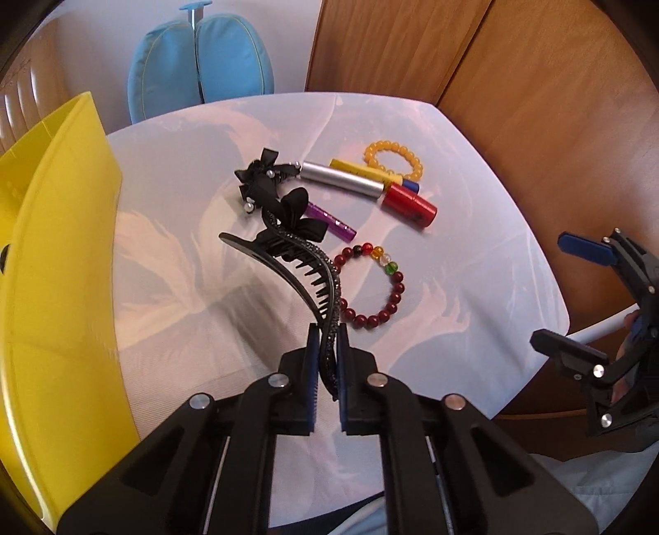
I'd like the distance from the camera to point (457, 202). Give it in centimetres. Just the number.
28.2

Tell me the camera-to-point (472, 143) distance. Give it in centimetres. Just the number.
39.6

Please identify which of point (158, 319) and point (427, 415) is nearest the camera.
point (427, 415)

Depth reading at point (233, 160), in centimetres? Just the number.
24.3

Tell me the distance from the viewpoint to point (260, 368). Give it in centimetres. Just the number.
16.7

